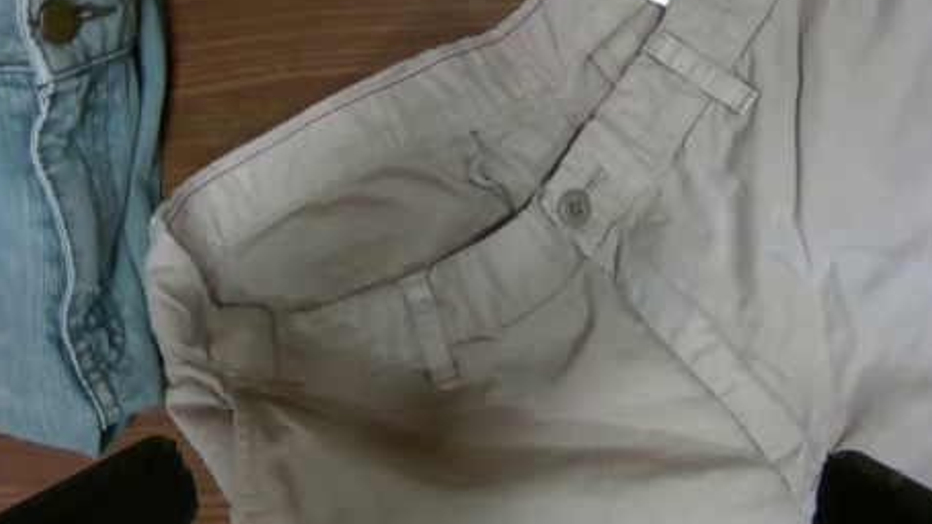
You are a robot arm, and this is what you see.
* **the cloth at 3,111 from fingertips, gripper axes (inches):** 8 to the left, then 0 up, then 7 forward
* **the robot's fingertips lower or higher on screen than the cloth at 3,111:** lower
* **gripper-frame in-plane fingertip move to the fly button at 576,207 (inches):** 1 to the right, then 2 down
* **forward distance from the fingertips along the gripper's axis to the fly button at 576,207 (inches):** 9
